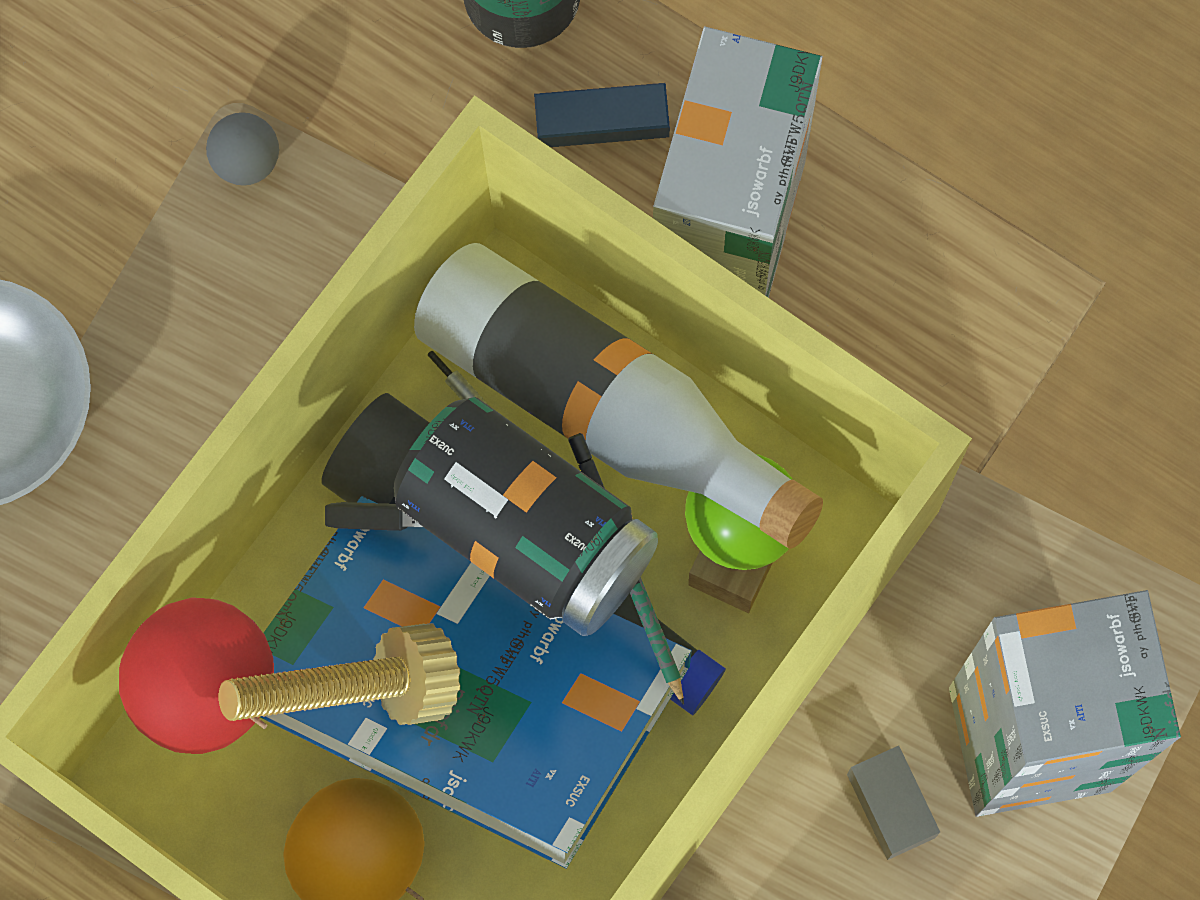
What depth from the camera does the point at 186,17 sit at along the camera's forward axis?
169.0 cm

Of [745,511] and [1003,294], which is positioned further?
[1003,294]

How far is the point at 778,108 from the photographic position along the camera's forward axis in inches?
58.95

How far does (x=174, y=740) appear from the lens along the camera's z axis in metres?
1.434

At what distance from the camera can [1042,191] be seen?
2620 mm

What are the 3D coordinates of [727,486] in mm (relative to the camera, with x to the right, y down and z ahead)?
(63, 18, 1492)

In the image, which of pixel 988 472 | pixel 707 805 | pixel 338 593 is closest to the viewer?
pixel 707 805

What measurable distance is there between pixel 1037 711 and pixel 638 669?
8.79 inches

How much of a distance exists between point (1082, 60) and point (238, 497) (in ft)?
4.349

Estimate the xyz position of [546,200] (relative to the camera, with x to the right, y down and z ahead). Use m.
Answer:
(-0.027, -0.127, 1.534)

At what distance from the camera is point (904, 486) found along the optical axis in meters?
1.567

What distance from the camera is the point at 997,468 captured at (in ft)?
8.411

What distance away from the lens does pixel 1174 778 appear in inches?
98.44

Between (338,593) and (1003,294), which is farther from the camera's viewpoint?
(1003,294)

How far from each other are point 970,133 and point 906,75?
7.7cm

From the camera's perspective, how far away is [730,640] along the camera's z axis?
5.249 feet

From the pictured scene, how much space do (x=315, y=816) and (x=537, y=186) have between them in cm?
33.8
